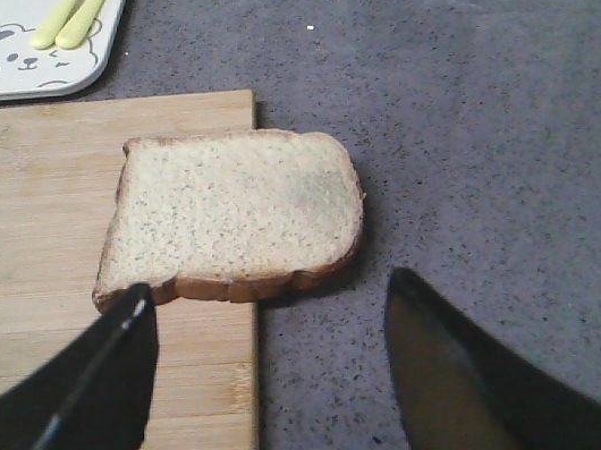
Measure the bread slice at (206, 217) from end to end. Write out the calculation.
True span ≈ 13.4 cm
Edge pixels: (111, 223), (362, 209)
Apparent span = sqrt((362 - 111)^2 + (223 - 209)^2) = 251 px
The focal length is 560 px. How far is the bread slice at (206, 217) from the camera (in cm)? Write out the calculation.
Distance = focal length * true span / apparent span = 560 * 13.4 / 251 = 29.9 cm
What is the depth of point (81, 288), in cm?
29.8
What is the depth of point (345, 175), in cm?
31.1
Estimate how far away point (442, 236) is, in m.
0.32
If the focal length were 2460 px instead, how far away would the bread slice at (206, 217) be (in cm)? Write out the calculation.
Distance = focal length * true span / apparent span = 2460 * 13.4 / 251 = 131.3 cm
